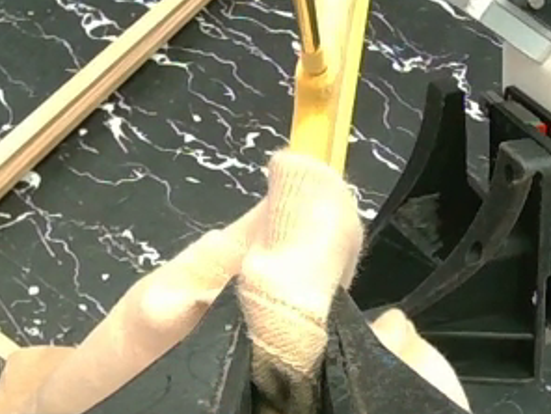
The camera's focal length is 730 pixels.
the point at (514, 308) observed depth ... 291 millimeters.
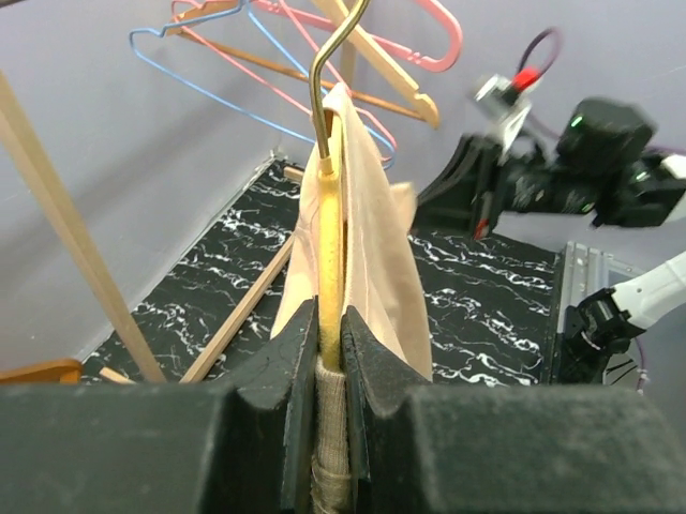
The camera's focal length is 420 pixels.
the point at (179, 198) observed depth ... 816 millimeters.
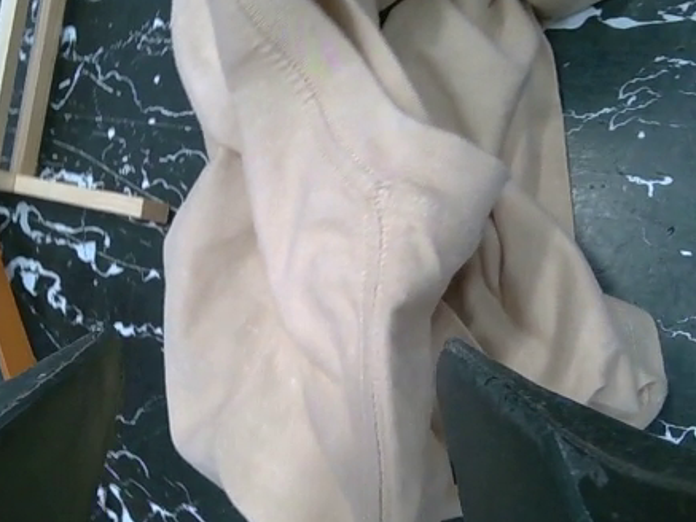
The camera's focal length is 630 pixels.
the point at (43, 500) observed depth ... 97 millimeters.
